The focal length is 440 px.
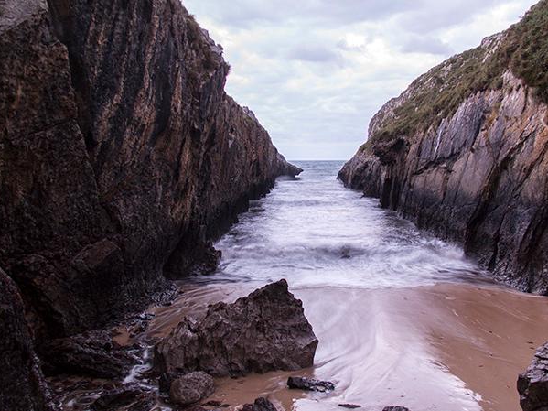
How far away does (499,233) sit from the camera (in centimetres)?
1302

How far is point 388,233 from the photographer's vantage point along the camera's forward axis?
65.8 ft

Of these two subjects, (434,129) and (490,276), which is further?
(434,129)

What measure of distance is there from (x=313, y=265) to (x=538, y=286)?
22.0 ft

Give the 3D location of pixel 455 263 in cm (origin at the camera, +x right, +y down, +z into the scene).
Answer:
(607, 193, 1456)

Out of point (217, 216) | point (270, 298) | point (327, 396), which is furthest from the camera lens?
point (217, 216)

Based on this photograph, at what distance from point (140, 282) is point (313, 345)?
4.89 meters

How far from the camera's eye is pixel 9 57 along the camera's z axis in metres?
6.30

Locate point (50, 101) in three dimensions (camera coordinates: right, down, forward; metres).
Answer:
(-3.52, -1.65, 7.09)

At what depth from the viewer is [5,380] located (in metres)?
4.29

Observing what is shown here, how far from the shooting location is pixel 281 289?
25.5ft

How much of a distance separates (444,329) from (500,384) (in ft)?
7.95

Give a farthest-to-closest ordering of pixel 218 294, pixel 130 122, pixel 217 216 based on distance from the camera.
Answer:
pixel 217 216 > pixel 218 294 > pixel 130 122

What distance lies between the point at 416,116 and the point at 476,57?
26.5 feet

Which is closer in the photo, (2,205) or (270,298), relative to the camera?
(2,205)

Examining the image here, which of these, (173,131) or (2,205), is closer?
(2,205)

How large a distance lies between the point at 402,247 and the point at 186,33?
10.7 meters

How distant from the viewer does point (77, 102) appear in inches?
311

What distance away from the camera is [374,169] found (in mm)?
41848

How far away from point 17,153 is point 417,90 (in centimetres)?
4328

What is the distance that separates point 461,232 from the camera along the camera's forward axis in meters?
15.6

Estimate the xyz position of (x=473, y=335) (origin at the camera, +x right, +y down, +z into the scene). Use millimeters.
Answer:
(3809, 2480, 8295)

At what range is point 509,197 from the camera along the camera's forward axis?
42.1ft
